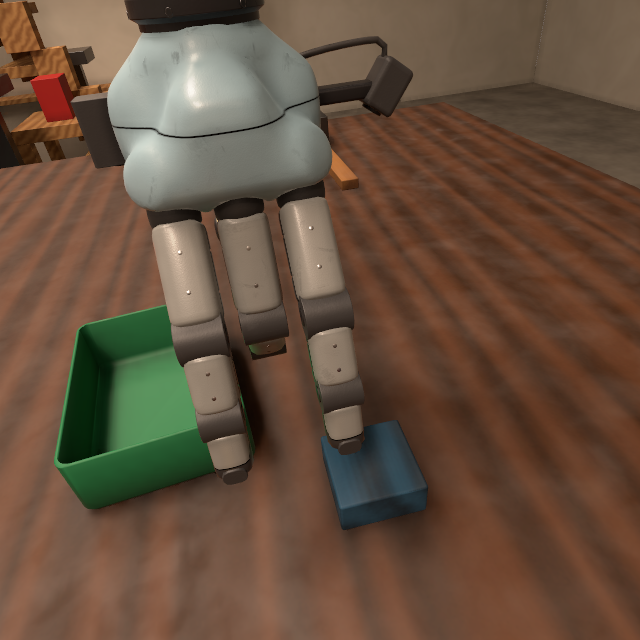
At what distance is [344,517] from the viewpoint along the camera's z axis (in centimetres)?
29.8

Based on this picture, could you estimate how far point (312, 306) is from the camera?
21.5cm

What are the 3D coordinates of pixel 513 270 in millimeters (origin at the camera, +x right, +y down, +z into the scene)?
(229, -59, 543)

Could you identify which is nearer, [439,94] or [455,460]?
[455,460]

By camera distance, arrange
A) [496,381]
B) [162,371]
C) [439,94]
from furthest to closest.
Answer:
[439,94]
[162,371]
[496,381]

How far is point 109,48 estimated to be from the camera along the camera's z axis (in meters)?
3.219

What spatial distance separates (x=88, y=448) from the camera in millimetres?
368

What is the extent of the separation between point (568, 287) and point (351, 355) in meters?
0.387

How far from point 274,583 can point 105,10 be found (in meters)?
3.867

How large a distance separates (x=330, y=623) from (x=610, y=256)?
51.1 centimetres

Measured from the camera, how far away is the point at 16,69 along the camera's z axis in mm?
2266

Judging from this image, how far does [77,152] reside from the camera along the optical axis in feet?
11.626

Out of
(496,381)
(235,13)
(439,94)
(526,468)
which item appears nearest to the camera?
(235,13)

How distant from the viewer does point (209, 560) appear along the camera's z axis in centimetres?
30.0

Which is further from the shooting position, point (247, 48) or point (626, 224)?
point (626, 224)

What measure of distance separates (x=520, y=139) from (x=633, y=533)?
0.827 metres

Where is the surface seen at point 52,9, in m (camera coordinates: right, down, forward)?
(-1.763, -2.047, 3.029)

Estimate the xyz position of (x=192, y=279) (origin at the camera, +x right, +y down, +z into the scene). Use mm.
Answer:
(-57, -18, 207)

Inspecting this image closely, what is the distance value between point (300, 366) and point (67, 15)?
3736 millimetres

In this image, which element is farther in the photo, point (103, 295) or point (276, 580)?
point (103, 295)

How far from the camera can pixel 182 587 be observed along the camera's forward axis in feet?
0.945

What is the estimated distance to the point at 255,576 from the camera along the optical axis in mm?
289

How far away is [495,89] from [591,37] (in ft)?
3.104
